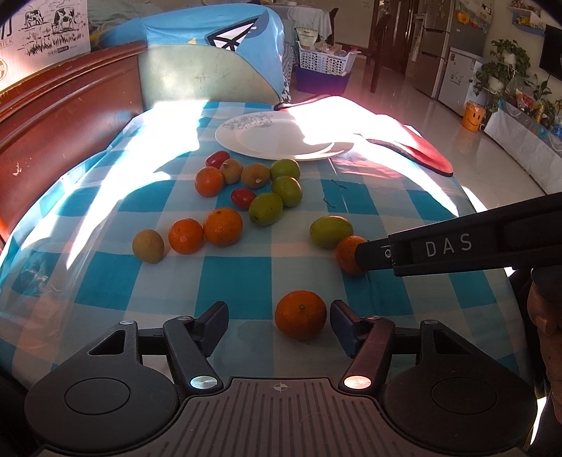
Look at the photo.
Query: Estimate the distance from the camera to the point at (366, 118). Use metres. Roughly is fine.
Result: About 0.42 m
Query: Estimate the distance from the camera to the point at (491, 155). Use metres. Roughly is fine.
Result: About 1.49 m
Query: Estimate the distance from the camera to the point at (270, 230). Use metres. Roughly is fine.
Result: About 0.23 m
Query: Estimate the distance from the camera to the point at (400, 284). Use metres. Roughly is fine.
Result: About 0.20 m
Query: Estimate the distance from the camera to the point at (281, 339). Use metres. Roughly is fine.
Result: About 0.17 m
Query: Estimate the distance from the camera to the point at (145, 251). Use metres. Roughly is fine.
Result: About 0.19 m
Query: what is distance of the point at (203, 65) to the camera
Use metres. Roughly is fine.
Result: About 0.44 m
